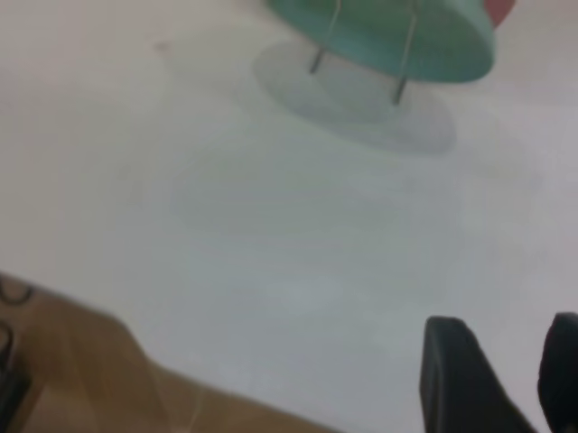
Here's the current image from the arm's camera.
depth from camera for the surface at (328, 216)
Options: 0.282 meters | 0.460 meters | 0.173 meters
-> 0.460 meters
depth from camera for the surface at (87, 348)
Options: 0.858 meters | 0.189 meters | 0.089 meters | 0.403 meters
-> 0.403 meters
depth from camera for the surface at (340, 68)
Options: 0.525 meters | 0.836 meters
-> 0.525 meters
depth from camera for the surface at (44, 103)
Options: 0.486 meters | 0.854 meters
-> 0.486 meters
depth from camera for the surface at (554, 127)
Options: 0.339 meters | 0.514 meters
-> 0.514 meters
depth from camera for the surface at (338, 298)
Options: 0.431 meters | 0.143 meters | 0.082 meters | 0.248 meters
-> 0.431 meters
